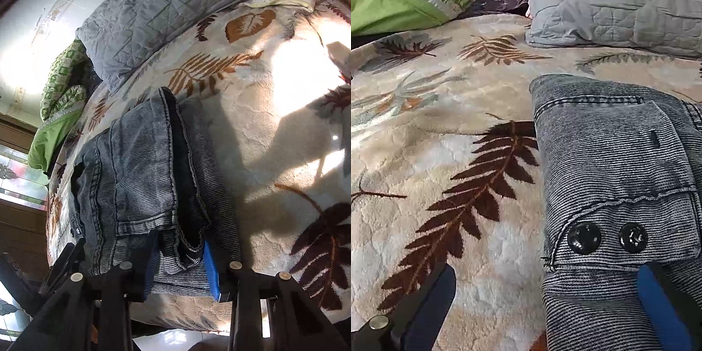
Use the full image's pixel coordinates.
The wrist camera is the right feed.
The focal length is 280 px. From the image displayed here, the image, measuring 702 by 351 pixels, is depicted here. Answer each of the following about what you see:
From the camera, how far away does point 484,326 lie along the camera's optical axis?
0.398 ft

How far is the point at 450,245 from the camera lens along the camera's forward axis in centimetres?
15.4

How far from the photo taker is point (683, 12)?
0.375 m

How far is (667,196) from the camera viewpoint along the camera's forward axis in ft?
0.369

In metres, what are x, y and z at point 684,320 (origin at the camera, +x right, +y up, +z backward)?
(0.047, -0.043, -0.064)

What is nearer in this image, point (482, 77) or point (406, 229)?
point (406, 229)

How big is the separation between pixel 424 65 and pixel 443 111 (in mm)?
184

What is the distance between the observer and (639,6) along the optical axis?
1.269 ft

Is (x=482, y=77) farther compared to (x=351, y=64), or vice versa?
(x=351, y=64)

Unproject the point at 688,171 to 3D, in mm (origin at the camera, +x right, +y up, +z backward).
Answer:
(79, 3, -118)

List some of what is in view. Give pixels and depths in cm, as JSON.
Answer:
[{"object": "blanket", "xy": [366, 199], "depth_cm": 17.7}]

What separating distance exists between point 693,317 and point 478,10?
0.651 metres

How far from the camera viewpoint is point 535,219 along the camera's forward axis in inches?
6.72

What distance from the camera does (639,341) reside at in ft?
0.255

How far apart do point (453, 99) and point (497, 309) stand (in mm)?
229

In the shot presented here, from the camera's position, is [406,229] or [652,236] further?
[406,229]

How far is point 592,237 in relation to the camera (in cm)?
10.8

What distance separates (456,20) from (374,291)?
54.4 cm
